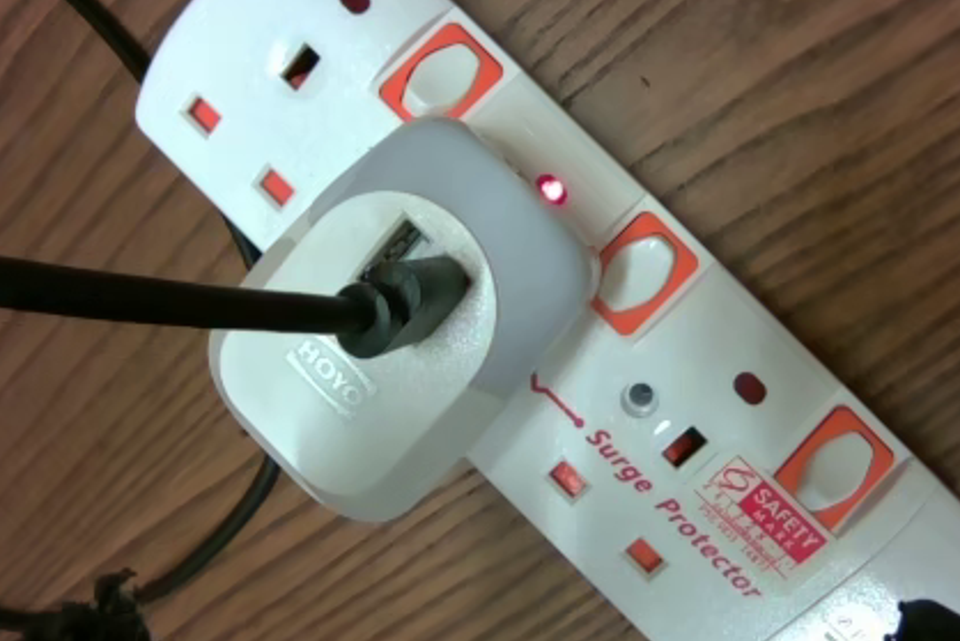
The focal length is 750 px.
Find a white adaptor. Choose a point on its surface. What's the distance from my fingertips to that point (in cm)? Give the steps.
Where the fingertips would meet: pixel (531, 635), depth ~ 9.5 cm
White adaptor: pixel (680, 446), depth ~ 14.6 cm
Ahead = object depth - fingertip depth = 14.6 - 9.5 = 5.1 cm
Right of the fingertips ~ 2.9 cm
Down from the fingertips ~ -1.8 cm
Straight-line distance = sqrt(ahead**2 + right**2 + down**2) = sqrt(5.1**2 + 2.9**2 + (-1.8)**2) = 6.1 cm
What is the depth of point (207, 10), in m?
0.149
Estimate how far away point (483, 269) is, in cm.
11.3
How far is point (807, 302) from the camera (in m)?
0.162
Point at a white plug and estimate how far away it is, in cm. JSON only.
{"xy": [368, 423], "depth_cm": 12.1}
